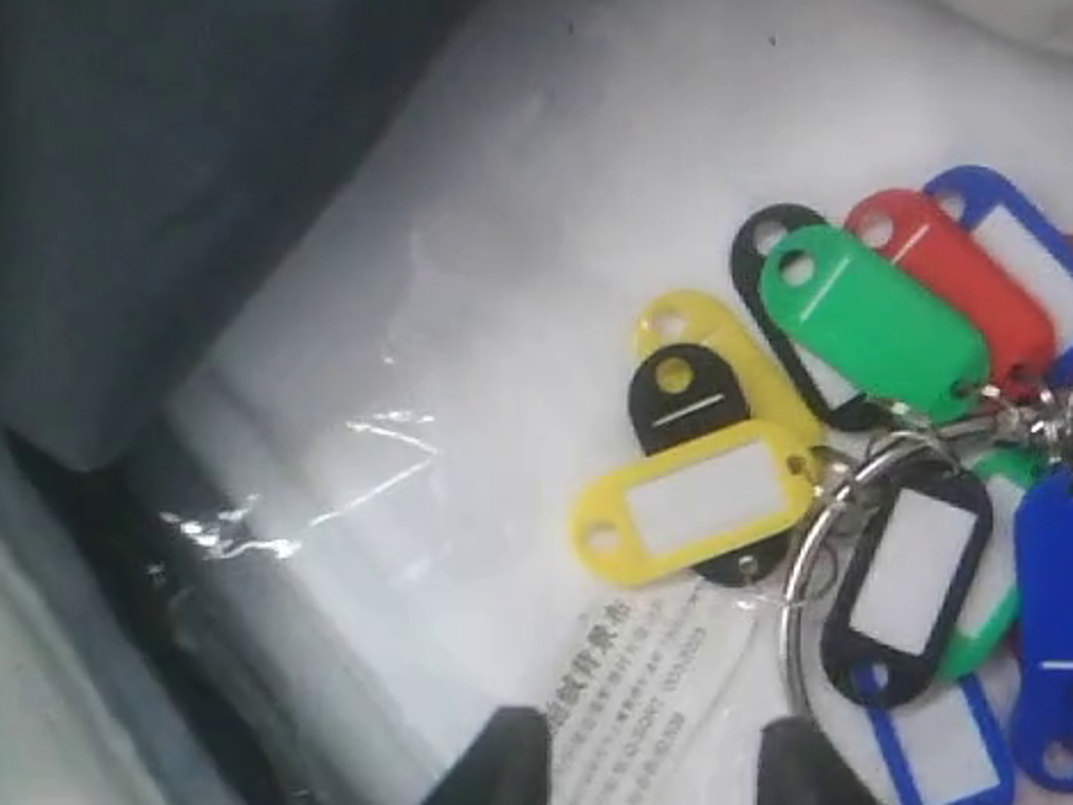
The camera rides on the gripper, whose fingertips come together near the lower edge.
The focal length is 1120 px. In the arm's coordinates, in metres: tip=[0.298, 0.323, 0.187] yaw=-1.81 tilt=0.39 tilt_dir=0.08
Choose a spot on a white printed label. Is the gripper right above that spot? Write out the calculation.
White printed label: at (650, 664)
Where the gripper would land: (710, 677)
Gap right in the picture ≈ -0.012 m
Gap up in the picture ≈ 0.002 m
Picture right, in the arm's axes = (cos(yaw), sin(yaw)) = (cos(-1.81), sin(-1.81)) = (-0.237, -0.972)
Picture up, in the arm's axes = (-sin(yaw), cos(yaw)) = (0.972, -0.237)
Move = gap right × picture right + gap up × picture up = -0.012 × (-0.237, -0.972) + 0.002 × (0.972, -0.237) = (0.005, 0.011) m
Target = tip + move = (0.298, 0.323) + (0.005, 0.011) = (0.303, 0.334) m
Distance to move = √(0.005² + 0.011²) = 0.012 m
Lined up (within 0.02 m)? 0.012 < 0.02, so yes
